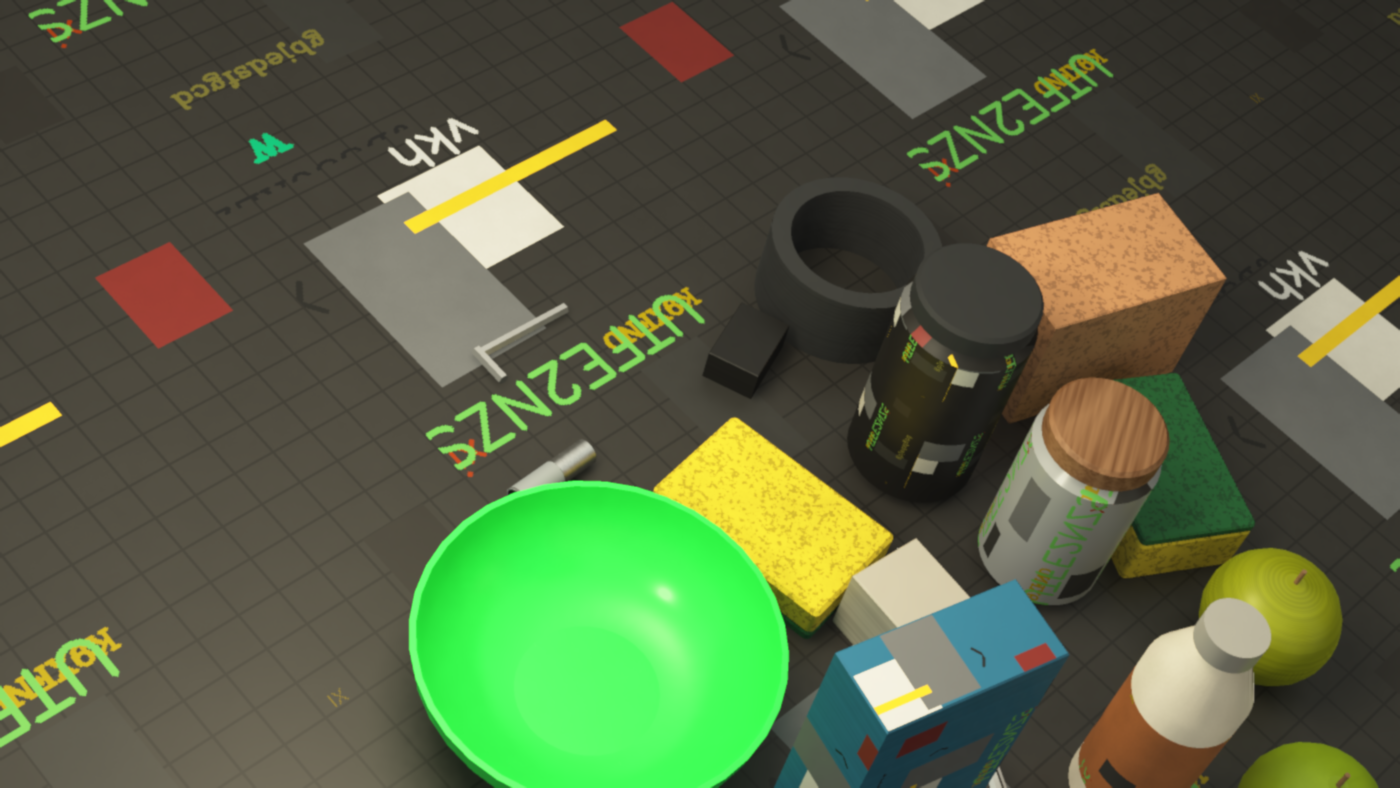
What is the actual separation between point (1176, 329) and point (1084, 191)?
15.5cm

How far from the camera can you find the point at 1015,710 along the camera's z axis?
31.79 inches

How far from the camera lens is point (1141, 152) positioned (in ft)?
4.127

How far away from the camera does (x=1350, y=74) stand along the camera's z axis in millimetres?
1347

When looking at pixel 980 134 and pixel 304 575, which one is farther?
pixel 980 134

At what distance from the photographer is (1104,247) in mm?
1077

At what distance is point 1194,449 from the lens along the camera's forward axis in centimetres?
106.0

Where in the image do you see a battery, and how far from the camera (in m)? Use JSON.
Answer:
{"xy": [559, 467], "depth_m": 1.006}

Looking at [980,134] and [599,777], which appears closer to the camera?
[599,777]

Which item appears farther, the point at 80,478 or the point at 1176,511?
the point at 1176,511

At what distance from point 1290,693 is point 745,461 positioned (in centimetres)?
30.4

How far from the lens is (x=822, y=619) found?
982 mm

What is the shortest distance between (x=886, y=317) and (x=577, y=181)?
0.674ft

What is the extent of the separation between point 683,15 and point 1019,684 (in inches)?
23.98

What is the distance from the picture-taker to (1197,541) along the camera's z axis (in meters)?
1.032

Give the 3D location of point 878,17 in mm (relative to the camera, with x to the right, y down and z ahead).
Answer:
(116, -245, 1293)

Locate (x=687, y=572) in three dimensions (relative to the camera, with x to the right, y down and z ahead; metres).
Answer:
(-0.006, 0.087, 0.968)

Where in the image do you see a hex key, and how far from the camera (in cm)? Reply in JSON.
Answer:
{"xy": [511, 338], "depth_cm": 106.5}

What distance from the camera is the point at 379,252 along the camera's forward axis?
3.581ft
